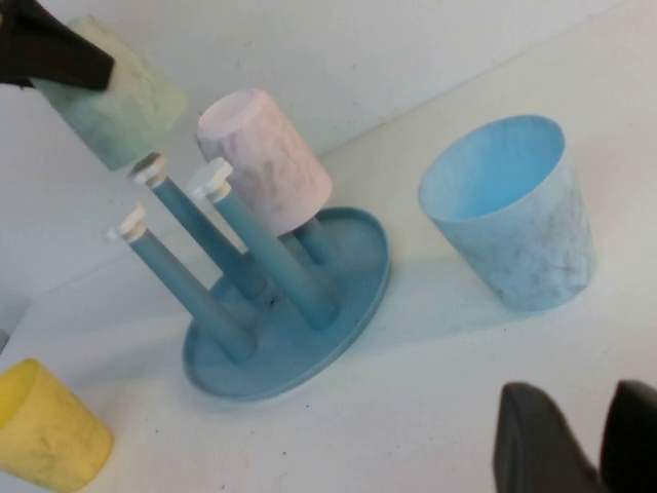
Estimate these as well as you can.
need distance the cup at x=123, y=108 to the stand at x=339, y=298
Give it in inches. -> 7.8 inches.
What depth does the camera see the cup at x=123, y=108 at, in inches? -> 16.2 inches.
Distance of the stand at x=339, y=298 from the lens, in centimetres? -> 46.1 centimetres.
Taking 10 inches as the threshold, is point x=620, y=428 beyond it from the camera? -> No.
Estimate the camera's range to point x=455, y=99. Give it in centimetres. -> 57.8 centimetres.
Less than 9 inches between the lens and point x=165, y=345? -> No.
